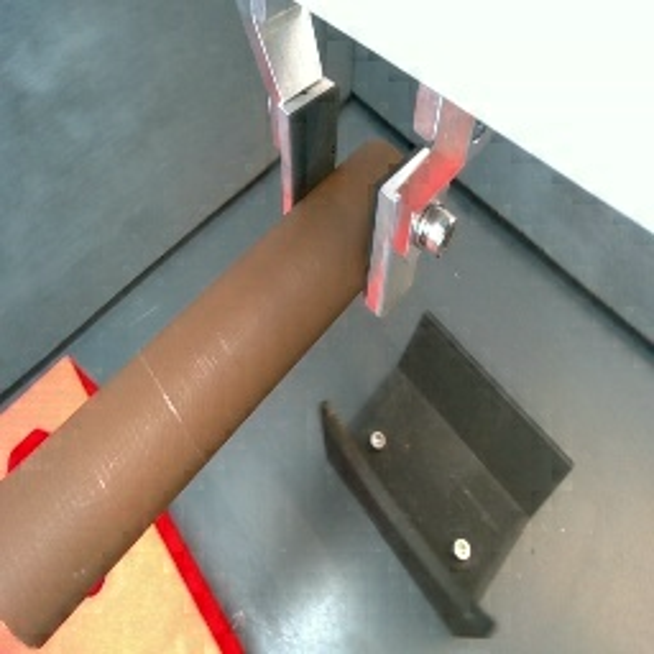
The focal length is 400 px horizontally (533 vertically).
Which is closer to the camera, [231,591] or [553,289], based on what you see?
[231,591]

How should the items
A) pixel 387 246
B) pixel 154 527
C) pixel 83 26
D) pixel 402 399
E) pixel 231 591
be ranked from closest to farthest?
pixel 387 246 < pixel 154 527 < pixel 231 591 < pixel 402 399 < pixel 83 26

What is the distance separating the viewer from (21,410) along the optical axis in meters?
0.27

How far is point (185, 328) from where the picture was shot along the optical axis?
12.3cm

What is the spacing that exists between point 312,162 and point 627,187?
104mm

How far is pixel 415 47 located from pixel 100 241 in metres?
0.34

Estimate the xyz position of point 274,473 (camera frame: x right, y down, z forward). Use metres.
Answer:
(-0.033, 0.080, 0.295)

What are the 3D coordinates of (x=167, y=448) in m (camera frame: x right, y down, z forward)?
(-0.042, 0.025, 0.111)

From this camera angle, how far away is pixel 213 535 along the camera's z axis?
11.08 inches

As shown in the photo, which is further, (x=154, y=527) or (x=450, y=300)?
(x=450, y=300)

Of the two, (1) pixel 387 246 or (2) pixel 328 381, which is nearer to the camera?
(1) pixel 387 246

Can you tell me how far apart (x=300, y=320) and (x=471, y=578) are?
0.657 feet

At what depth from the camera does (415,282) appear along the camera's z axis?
1.150 ft

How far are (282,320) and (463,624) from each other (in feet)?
0.55

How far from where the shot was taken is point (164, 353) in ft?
0.39

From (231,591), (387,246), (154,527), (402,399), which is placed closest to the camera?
(387,246)

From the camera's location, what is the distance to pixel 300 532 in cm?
27.8

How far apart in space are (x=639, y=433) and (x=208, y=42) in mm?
429

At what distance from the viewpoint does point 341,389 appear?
31.6 cm

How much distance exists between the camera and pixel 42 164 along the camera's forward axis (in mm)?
323

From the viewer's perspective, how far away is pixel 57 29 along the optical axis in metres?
0.32

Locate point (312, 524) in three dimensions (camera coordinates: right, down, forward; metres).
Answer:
(-0.004, 0.103, 0.280)

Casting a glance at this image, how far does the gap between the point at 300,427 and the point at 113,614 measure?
0.479ft
